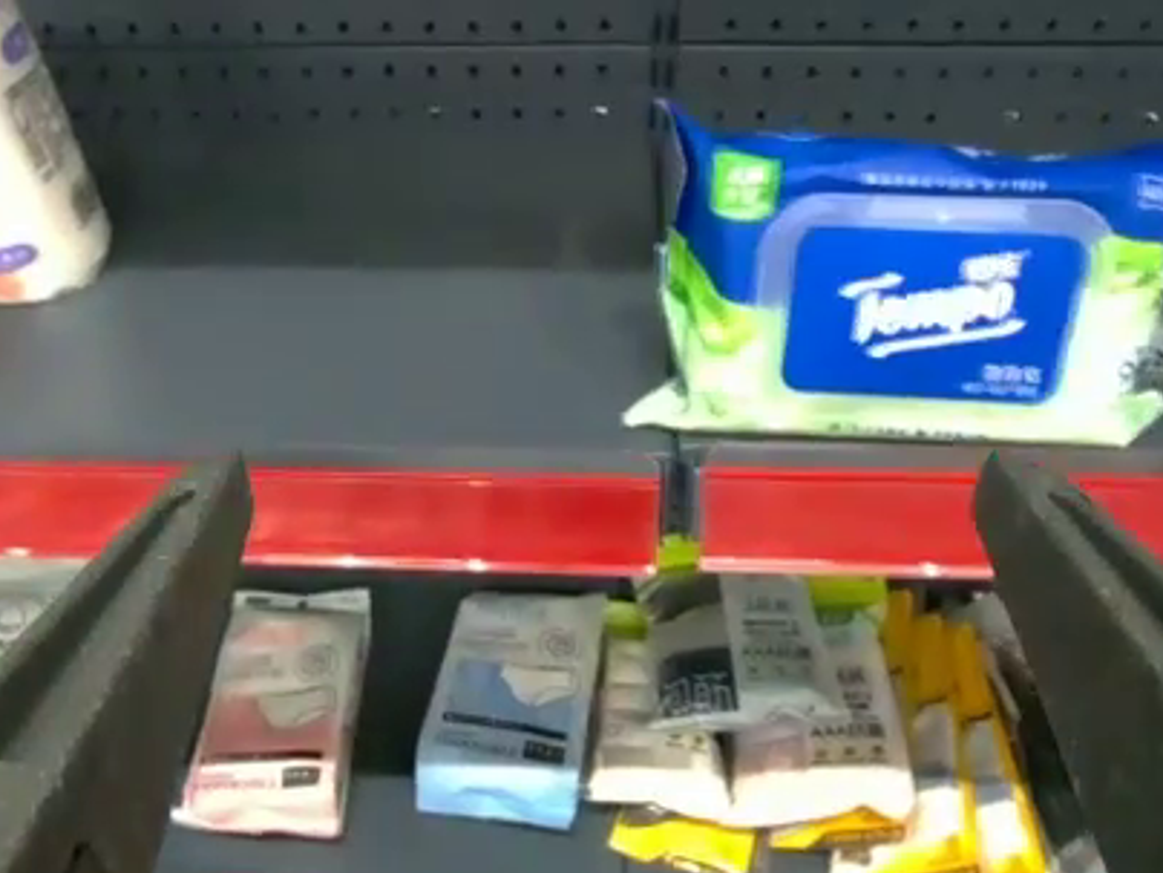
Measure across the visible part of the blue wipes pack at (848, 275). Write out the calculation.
Physical span ≈ 16.8 cm
Endpoints: (662, 263), (1162, 297)
Apparent span = √((1162 − 662)² + (297 − 263)²) = 501 px
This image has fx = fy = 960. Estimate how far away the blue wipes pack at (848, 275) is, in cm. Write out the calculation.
Distance from the camera = focal length × physical span ÷ apparent span = 960 × 16.8 ÷ 501 = 32.2 cm
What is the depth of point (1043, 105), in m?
0.543
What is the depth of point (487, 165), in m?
0.555
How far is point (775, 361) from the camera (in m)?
0.335
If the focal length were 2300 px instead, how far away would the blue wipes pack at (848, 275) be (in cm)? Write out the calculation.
Distance from the camera = focal length × physical span ÷ apparent span = 2300 × 16.8 ÷ 501 = 77.1 cm
